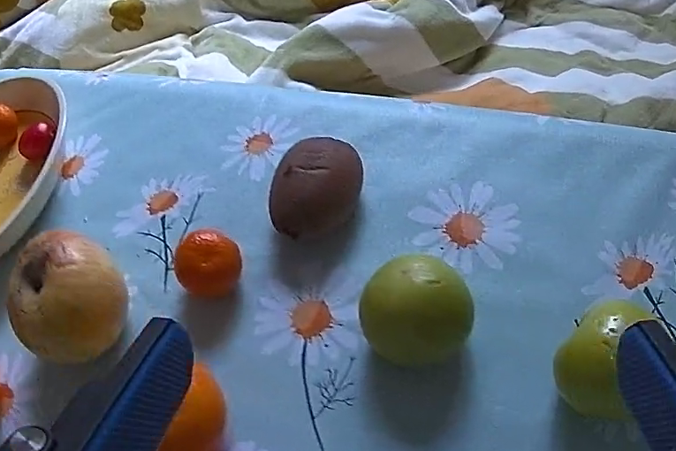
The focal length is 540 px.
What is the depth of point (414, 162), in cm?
33.7
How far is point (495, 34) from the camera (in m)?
0.715
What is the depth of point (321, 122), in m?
0.364
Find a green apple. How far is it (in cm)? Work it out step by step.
Location: (415, 306)
Opposite edges: (360, 318), (472, 300)
Apparent size = sqrt((472 - 360)^2 + (318 - 300)^2) = 113 px
True size: about 5.2 cm
Distance = focal length * true size / apparent size = 540 * 5.2 / 113 = 24.8 cm
